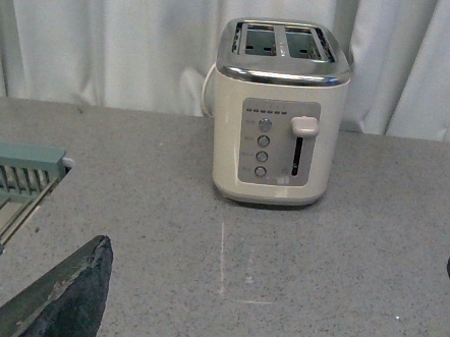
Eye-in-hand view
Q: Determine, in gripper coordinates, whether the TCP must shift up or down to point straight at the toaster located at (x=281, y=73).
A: Down
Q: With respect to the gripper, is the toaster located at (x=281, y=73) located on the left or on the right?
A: Right
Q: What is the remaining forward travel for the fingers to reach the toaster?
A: 33.6 cm
